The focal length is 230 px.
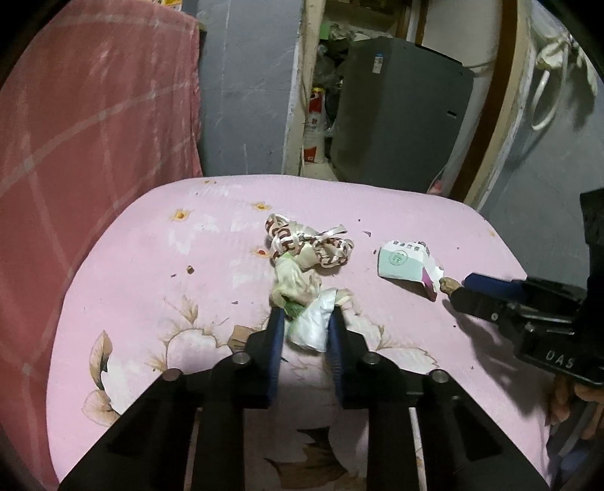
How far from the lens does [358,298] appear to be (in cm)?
14.7

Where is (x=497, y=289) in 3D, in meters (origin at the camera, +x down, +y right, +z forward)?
(0.023, 0.127, 0.110)

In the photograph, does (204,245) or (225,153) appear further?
(225,153)

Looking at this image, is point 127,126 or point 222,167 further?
point 222,167

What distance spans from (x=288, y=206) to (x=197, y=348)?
0.14m

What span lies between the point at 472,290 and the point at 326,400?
11.8 centimetres

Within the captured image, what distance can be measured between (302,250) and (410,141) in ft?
3.37

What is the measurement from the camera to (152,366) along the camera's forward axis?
8.6 centimetres

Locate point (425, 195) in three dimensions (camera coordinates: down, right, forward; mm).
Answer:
(-78, 163, 272)

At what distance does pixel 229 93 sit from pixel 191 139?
0.16 metres

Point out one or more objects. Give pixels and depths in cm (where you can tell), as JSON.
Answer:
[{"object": "grey cabinet", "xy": [396, 113], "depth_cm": 78.8}, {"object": "pink checked cloth", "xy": [94, 113]}, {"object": "pink flowered table cover", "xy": [150, 264], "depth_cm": 13.3}]

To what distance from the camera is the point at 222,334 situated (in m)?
0.11

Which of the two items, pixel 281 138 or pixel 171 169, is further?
pixel 281 138

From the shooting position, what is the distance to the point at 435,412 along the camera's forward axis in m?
0.05

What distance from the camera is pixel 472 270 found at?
172 millimetres

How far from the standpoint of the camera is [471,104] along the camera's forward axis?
2.380 ft

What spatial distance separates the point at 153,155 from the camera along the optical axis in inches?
9.87

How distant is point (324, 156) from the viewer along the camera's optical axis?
145.4 centimetres
